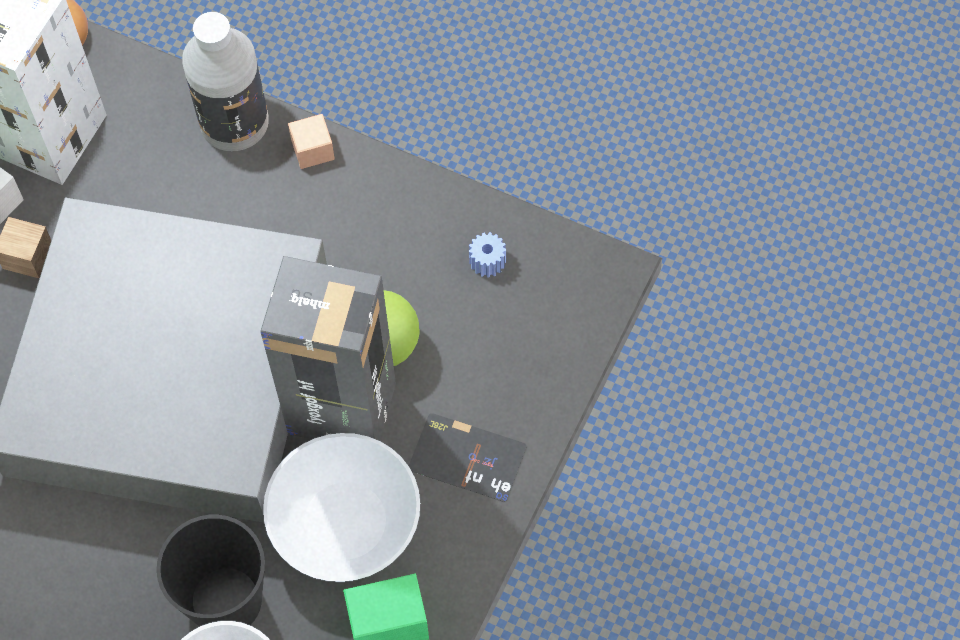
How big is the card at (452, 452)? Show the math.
Real span ≈ 8.5 cm
Opposite edges: (418, 441), (516, 473)
Span in pixels = sqrt((516 - 418)^2 + (473 - 441)^2) = 103 px
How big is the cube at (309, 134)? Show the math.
Real span ≈ 4.1 cm
Opposite edges: (305, 118), (318, 163)
Span in pixels = sqrt((318 - 305)^2 + (163 - 118)^2) = 47 px
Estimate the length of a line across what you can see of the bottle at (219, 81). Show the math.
Real span ≈ 5.9 cm
Opposite edges: (190, 89), (258, 72)
Span in pixels = sqrt((258 - 190)^2 + (89 - 72)^2) = 70 px
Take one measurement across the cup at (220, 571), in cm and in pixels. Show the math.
Real span ≈ 8.7 cm
Opposite edges: (156, 571), (263, 571)
Span in pixels = 263 - 156 = 107 px
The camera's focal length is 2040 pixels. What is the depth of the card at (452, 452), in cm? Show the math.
Depth = focal length * real span / span in pixels = 2040 * 8.5 / 103 = 168.3 cm
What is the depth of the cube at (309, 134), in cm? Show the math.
Depth = focal length * real span / span in pixels = 2040 * 4.1 / 47 = 178.0 cm
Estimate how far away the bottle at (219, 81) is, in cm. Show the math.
Depth = focal length * real span / span in pixels = 2040 * 5.9 / 70 = 171.9 cm
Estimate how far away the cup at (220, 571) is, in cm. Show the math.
Depth = focal length * real span / span in pixels = 2040 * 8.7 / 107 = 165.9 cm
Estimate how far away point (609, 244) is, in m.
1.763
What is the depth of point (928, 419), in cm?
252.2
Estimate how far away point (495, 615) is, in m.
2.425
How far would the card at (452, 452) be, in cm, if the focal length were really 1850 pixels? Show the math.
Depth = focal length * real span / span in pixels = 1850 * 8.5 / 103 = 152.7 cm
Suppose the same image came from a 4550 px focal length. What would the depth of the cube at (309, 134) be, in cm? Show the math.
Depth = focal length * real span / span in pixels = 4550 * 4.1 / 47 = 396.9 cm
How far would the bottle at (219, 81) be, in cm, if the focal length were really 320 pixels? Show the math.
Depth = focal length * real span / span in pixels = 320 * 5.9 / 70 = 27.0 cm
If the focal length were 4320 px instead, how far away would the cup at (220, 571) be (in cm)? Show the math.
Depth = focal length * real span / span in pixels = 4320 * 8.7 / 107 = 351.3 cm
